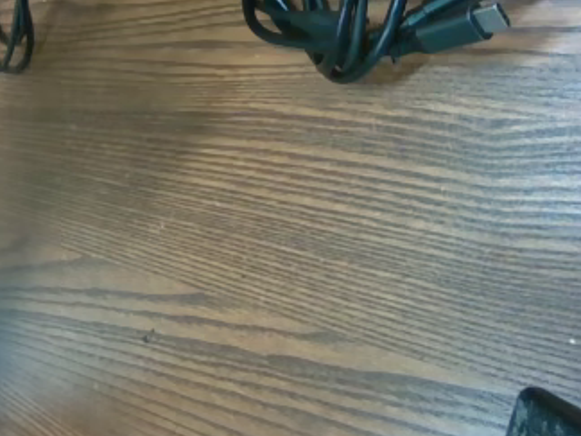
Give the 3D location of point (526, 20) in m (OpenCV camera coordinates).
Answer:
(0.075, -0.064, 0.194)

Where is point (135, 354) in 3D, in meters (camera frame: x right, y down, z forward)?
(-0.090, 0.079, 0.330)

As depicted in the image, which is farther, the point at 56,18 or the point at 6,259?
the point at 6,259

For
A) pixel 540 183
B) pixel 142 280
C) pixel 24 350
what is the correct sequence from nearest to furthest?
pixel 540 183 < pixel 142 280 < pixel 24 350

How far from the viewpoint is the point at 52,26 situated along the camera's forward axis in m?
0.35

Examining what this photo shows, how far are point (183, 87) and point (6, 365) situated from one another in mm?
282

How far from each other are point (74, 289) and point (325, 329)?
18.9 centimetres

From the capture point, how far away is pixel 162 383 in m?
0.32

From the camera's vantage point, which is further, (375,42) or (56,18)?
(56,18)

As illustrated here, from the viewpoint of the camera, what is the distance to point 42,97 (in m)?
0.37

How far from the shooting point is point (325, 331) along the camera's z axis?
0.823ft

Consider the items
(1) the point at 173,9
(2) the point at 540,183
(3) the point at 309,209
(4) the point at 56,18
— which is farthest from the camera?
(4) the point at 56,18

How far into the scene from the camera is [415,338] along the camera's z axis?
22.7 cm

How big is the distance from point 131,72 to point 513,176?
0.676 feet

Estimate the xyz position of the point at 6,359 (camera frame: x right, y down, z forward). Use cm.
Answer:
(-21.9, 10.9, 42.9)

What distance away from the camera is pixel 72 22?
1.115ft

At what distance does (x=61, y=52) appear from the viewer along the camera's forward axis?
0.35 meters

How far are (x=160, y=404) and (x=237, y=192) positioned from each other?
5.26 inches

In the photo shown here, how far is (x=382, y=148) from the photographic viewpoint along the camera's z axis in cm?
22.7

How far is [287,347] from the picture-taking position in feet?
0.86

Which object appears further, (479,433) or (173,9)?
(173,9)

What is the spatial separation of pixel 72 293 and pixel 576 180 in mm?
294

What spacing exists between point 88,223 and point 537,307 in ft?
0.83
